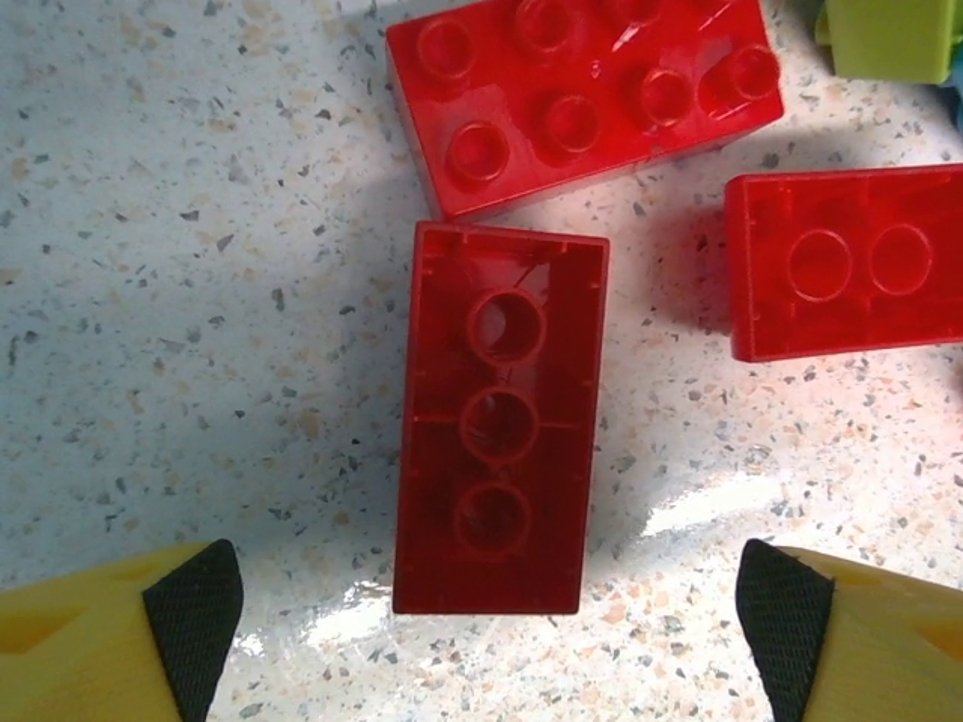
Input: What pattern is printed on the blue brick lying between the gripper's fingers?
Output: The brick between the gripper's fingers is red, not blue, and it has no printed pattern.
Input: How distant is the upside-down red lego at [500, 452] from the gripper fingertips, in centimetres? Round it. Digits only.
Output: 2
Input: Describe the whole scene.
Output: Several red toy building bricks lie on a pale speckled surface, some with their hollow undersides facing up and one with its studs showing. Part of a green piece is visible in the top right corner. Two yellow gripper fingers with dark textured pads reach in from the bottom corners.
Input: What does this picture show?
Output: It shows a gripper's view of red toy building bricks scattered on a speckled surface, with a bit of a green piece at the edge.
